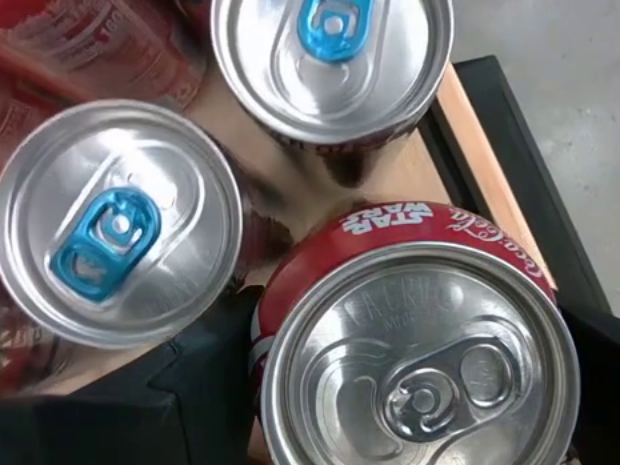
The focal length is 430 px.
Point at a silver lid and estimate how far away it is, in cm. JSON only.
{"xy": [115, 225], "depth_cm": 9.3}
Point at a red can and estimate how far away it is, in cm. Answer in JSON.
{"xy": [100, 48], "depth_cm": 14.1}
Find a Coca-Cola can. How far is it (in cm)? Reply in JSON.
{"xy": [6, 353], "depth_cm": 10.1}
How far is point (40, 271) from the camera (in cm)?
9.3
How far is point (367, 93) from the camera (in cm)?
9.6
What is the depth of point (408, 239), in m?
0.079
